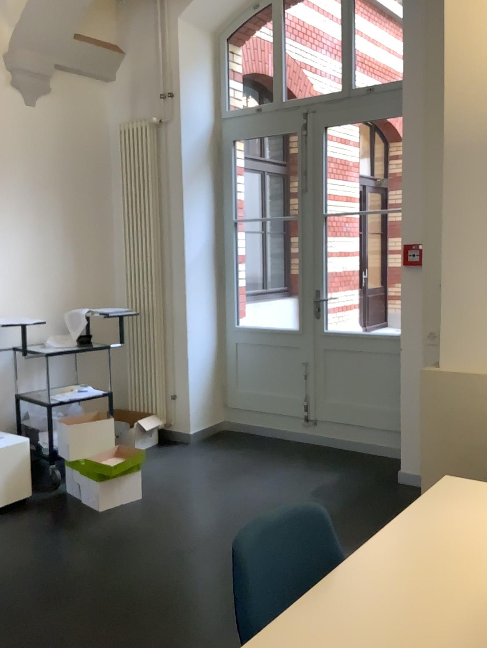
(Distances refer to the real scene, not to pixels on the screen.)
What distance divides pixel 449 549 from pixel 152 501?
105 inches

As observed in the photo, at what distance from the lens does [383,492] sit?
4255 millimetres

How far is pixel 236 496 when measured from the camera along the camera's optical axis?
14.1 ft

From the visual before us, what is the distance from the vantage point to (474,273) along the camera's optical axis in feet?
10.2

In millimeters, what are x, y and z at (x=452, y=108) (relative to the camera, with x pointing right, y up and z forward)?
(969, 1000, 3099)

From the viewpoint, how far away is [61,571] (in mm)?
3286

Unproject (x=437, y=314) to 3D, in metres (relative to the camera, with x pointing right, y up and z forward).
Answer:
(0.93, 0.05, 3.22)

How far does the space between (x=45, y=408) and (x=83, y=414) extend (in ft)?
1.15

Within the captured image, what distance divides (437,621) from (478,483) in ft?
3.14

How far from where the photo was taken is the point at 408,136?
3.65 m

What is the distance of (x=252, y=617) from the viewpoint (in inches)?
62.3

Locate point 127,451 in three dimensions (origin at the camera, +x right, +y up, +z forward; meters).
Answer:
(-0.75, -0.83, 4.36)

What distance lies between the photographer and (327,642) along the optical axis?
4.59 feet

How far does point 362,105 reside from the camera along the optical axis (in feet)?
14.8

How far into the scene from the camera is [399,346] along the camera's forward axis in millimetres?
4682

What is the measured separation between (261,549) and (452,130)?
2.26 m

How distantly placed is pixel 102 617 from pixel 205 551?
74 cm

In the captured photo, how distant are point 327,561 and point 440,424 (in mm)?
1577
